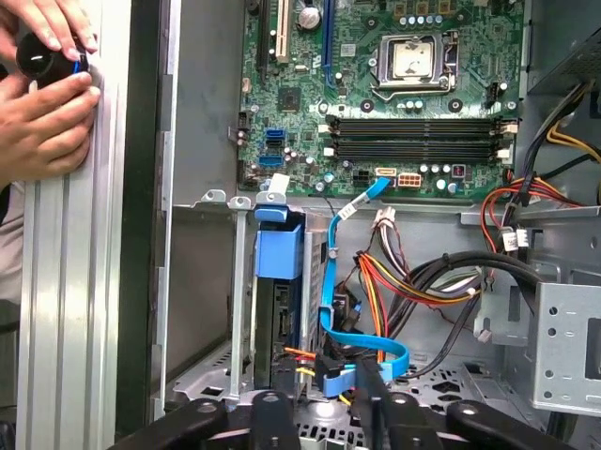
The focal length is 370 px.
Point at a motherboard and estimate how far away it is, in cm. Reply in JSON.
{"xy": [363, 91], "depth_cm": 33.8}
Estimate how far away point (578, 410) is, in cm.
17.4
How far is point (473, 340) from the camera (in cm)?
33.3
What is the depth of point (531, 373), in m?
0.18
